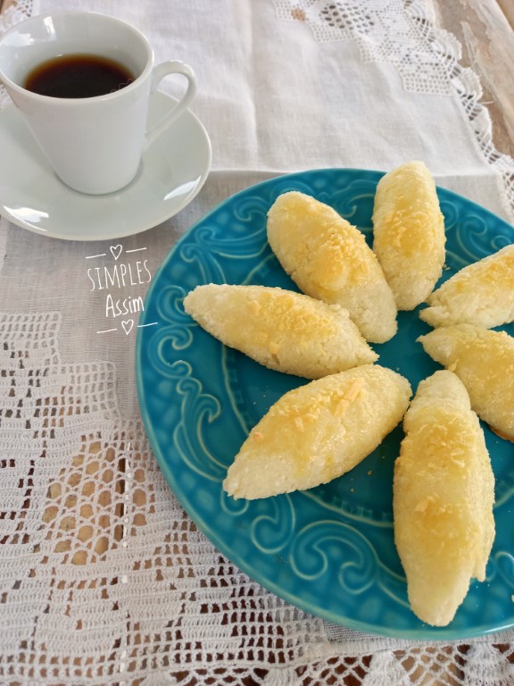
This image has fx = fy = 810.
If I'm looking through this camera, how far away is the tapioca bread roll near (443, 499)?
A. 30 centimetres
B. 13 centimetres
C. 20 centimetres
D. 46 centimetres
A

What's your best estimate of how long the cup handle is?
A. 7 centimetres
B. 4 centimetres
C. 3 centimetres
B

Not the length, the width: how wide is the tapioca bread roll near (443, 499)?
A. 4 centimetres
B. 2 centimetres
A

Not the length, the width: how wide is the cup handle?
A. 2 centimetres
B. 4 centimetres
A

